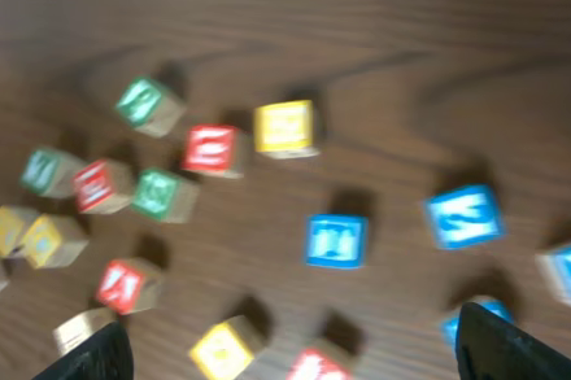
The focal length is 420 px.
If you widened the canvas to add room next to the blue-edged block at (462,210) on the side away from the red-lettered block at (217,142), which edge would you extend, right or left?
right
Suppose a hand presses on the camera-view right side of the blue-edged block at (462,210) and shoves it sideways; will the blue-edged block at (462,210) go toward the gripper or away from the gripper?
toward the gripper
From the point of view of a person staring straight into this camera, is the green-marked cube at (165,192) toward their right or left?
right
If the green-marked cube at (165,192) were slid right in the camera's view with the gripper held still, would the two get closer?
yes
